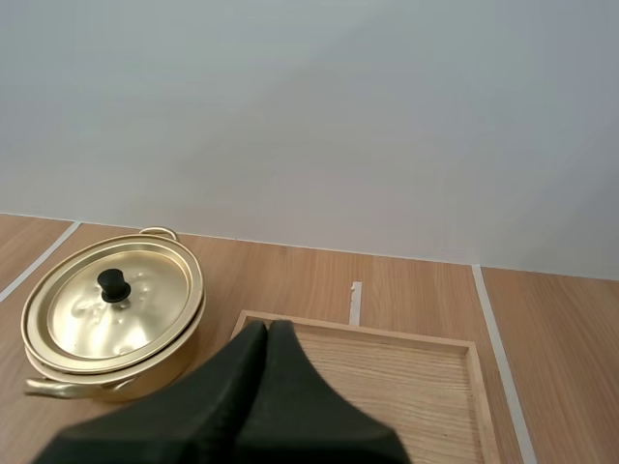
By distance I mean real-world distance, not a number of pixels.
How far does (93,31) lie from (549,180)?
0.542m

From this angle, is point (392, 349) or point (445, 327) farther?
point (445, 327)

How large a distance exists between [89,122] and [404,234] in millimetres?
440

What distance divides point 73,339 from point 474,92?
18.21 inches

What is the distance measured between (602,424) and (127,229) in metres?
0.640

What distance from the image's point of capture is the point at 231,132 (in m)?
0.459

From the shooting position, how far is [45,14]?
40.3 cm

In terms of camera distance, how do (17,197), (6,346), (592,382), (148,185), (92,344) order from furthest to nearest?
(17,197) > (148,185) > (6,346) > (592,382) > (92,344)

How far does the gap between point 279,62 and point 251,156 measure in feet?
0.397

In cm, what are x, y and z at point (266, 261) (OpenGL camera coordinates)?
(-6.4, -3.6, -53.3)

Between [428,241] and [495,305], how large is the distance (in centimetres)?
11.7

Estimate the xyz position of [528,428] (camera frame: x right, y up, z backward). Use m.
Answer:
(0.206, -0.183, -0.352)

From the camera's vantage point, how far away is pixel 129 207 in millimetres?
563

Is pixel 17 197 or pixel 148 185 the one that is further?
pixel 17 197

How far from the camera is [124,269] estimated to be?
1.337ft

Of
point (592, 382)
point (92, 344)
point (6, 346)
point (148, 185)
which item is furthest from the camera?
point (148, 185)

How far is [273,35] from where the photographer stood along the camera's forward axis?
382 millimetres

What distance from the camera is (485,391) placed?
35.6 centimetres

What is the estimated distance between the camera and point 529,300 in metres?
0.478

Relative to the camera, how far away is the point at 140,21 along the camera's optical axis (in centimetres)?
39.3

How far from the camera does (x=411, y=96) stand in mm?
399

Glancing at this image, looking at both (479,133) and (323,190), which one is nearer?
(479,133)

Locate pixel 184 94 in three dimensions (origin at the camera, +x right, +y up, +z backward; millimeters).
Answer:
(-150, 166, -437)
